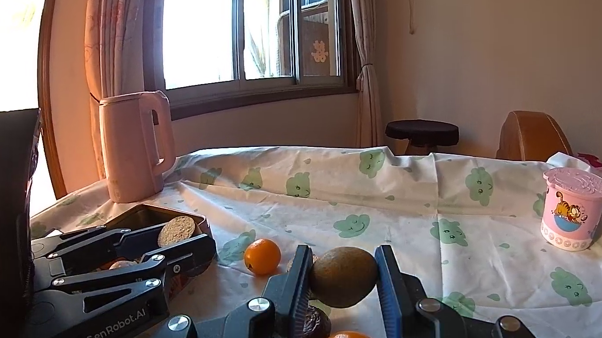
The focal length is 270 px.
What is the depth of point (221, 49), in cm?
135.4
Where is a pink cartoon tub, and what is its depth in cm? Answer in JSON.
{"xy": [563, 212], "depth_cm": 24.7}
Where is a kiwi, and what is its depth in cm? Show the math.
Pixel: (343, 275)
Opposite edges: (325, 252), (361, 299)
Size in pixels = √((361 - 325)² + (299 - 252)²) = 59 px
Real size ≈ 2.4 cm
Depth = focal length × real size / size in pixels = 270 × 2.4 / 59 = 11.0 cm
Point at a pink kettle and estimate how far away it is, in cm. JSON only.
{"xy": [130, 136], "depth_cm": 40.7}
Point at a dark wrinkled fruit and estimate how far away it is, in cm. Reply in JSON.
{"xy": [316, 323], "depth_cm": 17.5}
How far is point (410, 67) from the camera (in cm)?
234.6
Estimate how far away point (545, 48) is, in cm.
158.0
